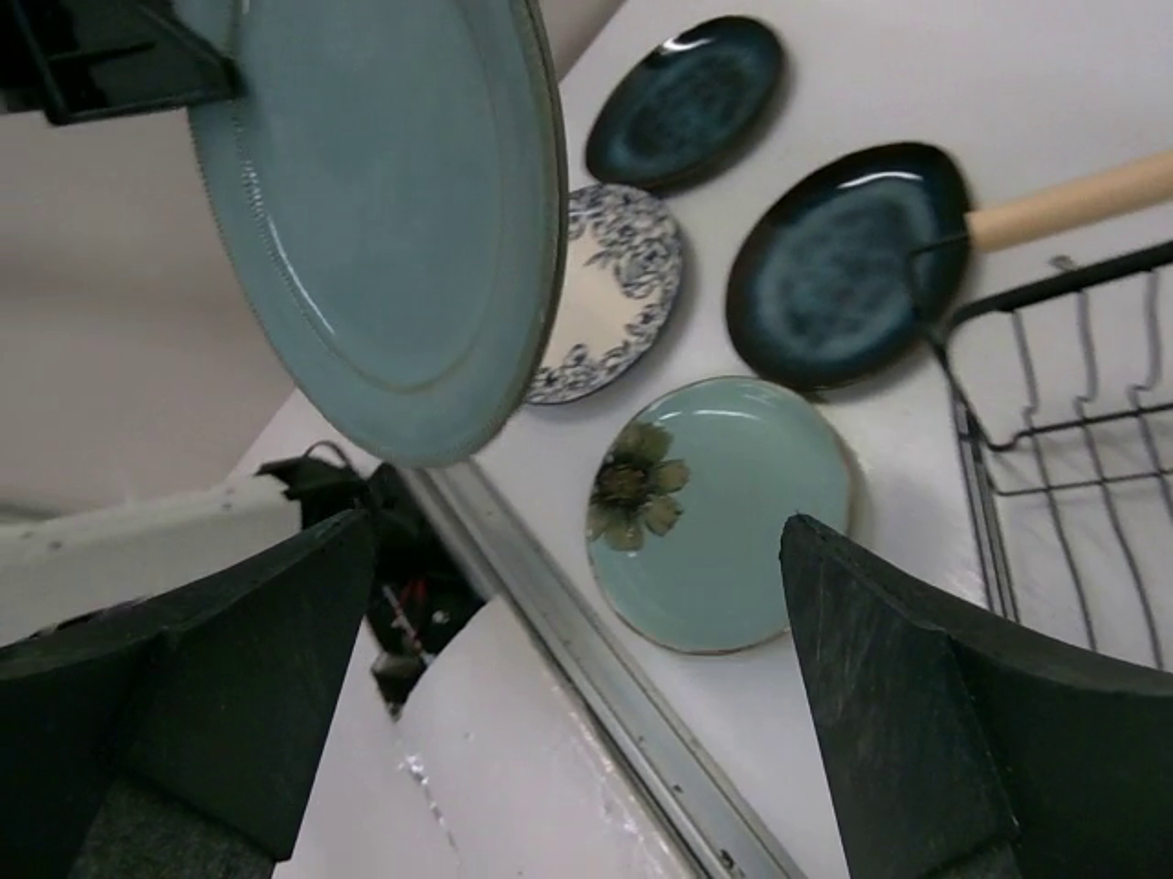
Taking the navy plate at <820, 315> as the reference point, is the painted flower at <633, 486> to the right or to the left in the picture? Left.
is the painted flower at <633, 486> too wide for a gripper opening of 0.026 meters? Yes.
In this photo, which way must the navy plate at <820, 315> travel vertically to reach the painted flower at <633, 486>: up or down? Down.
